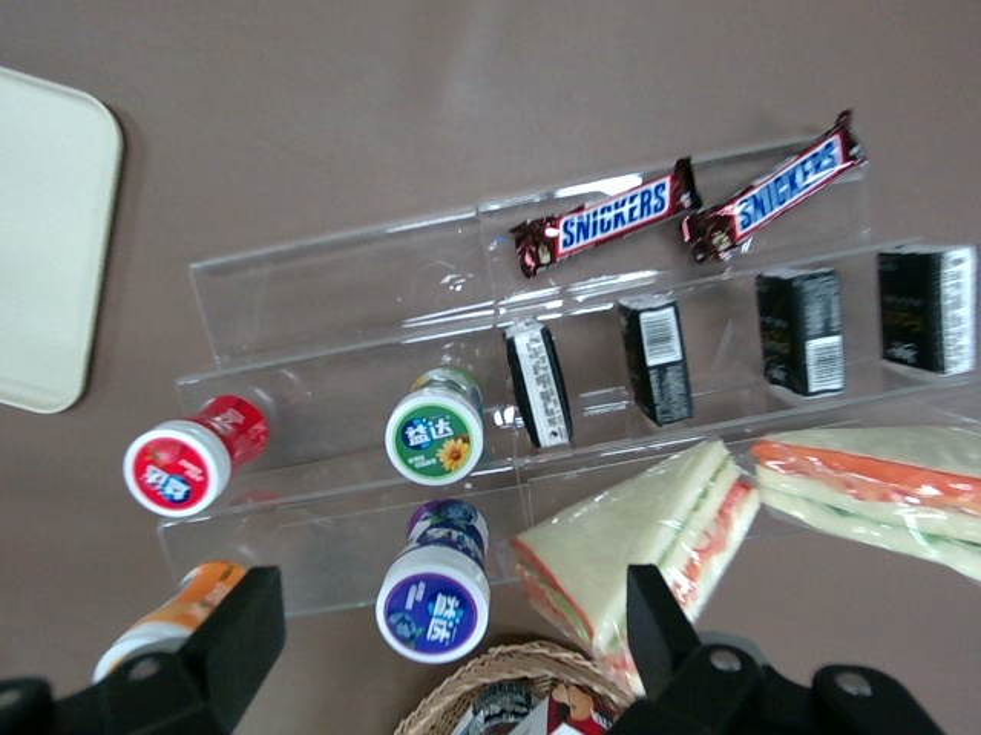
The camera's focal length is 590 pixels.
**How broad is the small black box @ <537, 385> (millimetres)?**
roughly 30 millimetres

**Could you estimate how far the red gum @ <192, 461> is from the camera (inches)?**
roughly 13.2 inches

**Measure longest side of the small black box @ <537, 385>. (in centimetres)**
roughly 7.6 centimetres

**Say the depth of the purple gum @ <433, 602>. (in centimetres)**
roughly 28.4 centimetres

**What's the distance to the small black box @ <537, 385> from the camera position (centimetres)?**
roughly 35.4 centimetres

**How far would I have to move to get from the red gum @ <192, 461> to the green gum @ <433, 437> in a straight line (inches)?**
roughly 5.5 inches

